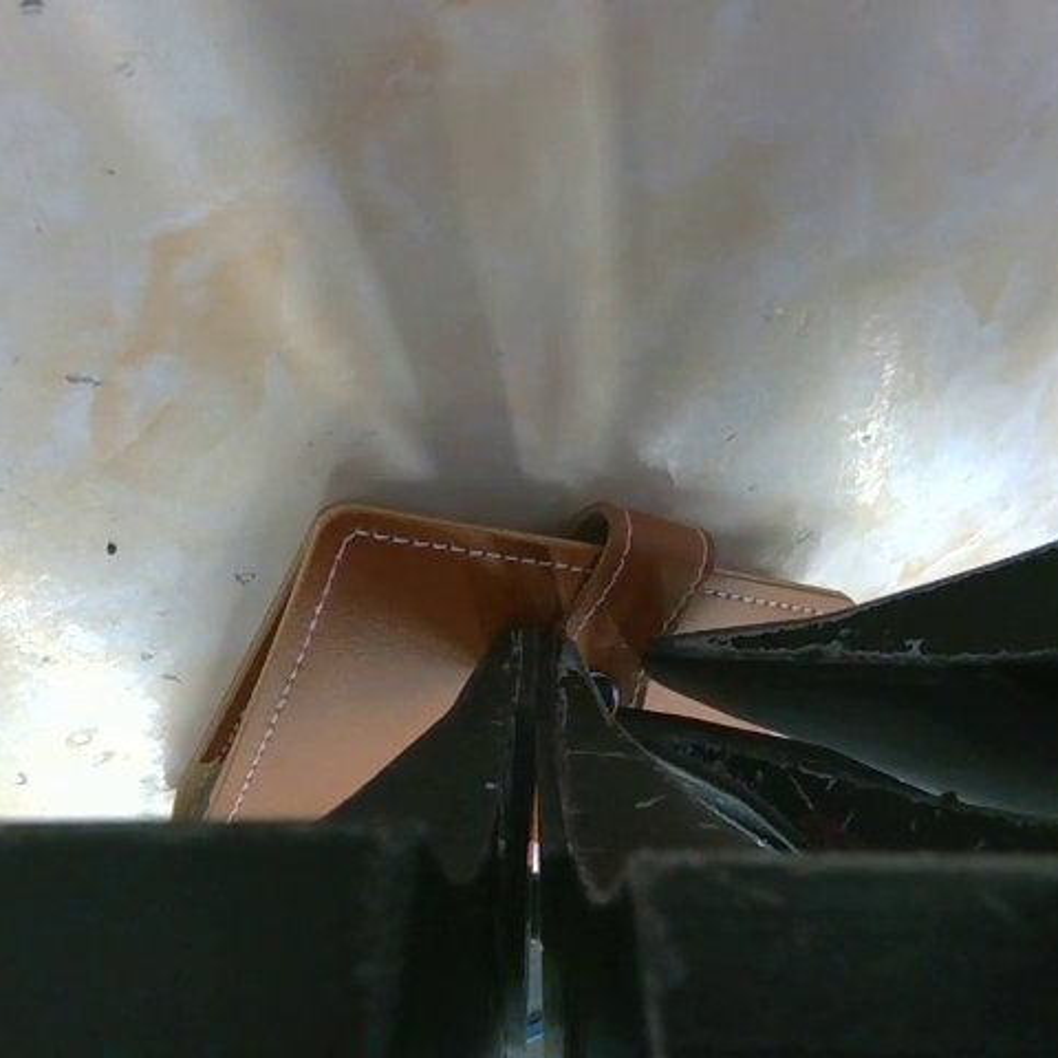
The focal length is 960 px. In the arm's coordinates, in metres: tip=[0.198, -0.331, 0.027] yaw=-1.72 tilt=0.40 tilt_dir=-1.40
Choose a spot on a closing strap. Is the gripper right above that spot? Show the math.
Closing strap: at (655, 552)
Spot straight below the gripper: (492, 589)
Error right in the picture ≈ 0.022 m
Error up in the picture ≈ 0.012 m
Picture right, in the arm's axes = (cos(yaw), sin(yaw)) = (cos(-1.72), sin(-1.72)) = (-0.149, -0.989)
Picture up, in the arm's axes = (-sin(yaw), cos(yaw)) = (0.989, -0.149)
Move = error right * picture right + error up * picture up = 0.022 * (-0.149, -0.989) + 0.012 * (0.989, -0.149) = (0.009, -0.024) m
New position = tip + move = (0.198, -0.331) + (0.009, -0.024) = (0.207, -0.355) m
Distance to move = sqrt(0.009^2 + (-0.024)^2) = 0.026 m
Lined up (within 0.02 m)? 0.026 >= 0.02, so no
